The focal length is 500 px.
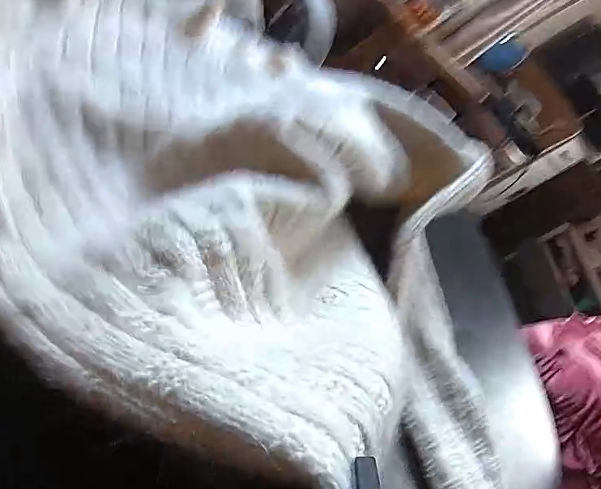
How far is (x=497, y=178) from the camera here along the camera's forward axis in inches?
83.01

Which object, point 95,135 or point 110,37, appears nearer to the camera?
point 95,135

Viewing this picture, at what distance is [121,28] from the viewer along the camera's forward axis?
0.856 ft

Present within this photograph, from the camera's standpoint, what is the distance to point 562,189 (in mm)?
2563

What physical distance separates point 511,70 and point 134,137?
2.161 metres

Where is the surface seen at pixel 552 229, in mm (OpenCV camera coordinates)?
(1452, -130, 2629)

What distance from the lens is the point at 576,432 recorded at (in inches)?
32.46

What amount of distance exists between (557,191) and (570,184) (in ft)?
0.329

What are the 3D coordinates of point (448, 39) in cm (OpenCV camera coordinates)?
(51.3, -76.4, 164.8)

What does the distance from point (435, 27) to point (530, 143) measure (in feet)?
2.343

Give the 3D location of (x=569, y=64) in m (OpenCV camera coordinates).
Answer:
(1.337, -0.989, 2.182)

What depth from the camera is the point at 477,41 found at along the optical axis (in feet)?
5.330

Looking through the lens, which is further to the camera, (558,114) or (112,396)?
(558,114)

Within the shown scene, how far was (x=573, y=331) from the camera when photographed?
107.9 cm

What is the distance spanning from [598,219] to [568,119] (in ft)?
2.955

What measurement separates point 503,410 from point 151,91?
1.422ft

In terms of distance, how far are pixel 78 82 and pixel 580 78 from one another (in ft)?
8.766

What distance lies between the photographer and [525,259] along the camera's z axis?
259.9cm

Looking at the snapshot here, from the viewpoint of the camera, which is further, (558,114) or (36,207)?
(558,114)

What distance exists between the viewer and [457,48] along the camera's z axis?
1.653m

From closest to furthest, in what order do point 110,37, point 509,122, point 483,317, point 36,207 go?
1. point 36,207
2. point 110,37
3. point 483,317
4. point 509,122

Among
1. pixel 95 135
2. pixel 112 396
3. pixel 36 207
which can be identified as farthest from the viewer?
pixel 95 135

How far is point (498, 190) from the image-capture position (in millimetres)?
2258
